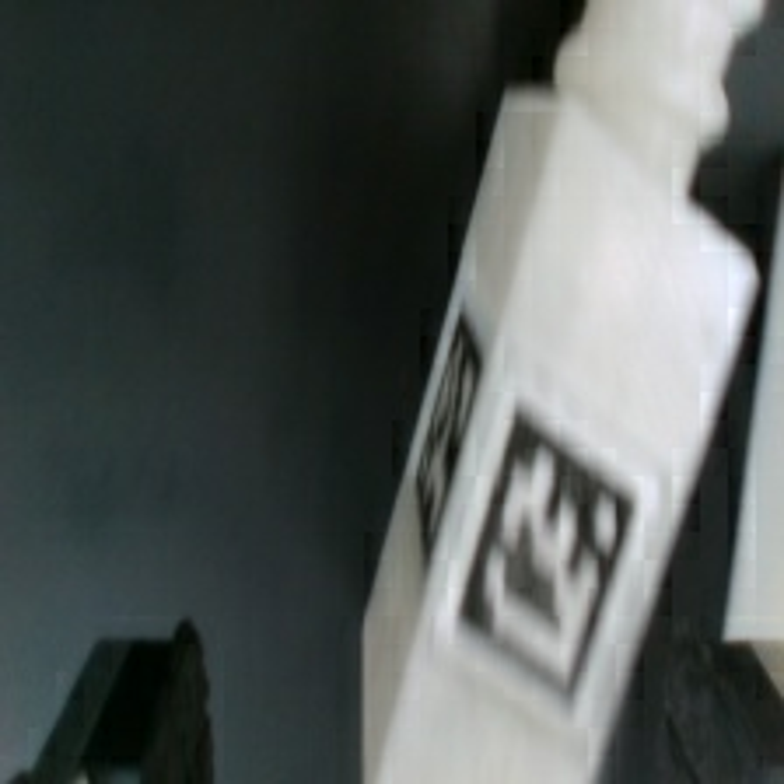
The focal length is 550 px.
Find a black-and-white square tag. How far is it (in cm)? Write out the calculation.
Location: (554, 526)
Edges: (485, 535), (611, 577)
Apparent span = √((611 − 485)² + (577 − 535)²) = 133 px
True span ≈ 1.9 cm
Distance = focal length × true span ÷ apparent span = 550 × 1.9 ÷ 133 = 7.9 cm
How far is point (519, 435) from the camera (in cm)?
7.8
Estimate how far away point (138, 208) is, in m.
0.100
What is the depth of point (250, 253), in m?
0.102
